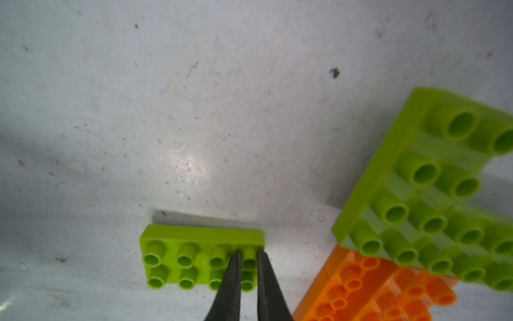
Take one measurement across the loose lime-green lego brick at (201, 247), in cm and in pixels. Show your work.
Physical span ≈ 3.2 cm
Edge pixels: (201, 284), (202, 227)
Span in the image = √((202 − 201)² + (284 − 227)²) = 57 px
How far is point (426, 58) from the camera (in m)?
0.070
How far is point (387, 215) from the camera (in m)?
0.070
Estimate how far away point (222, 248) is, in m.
0.092
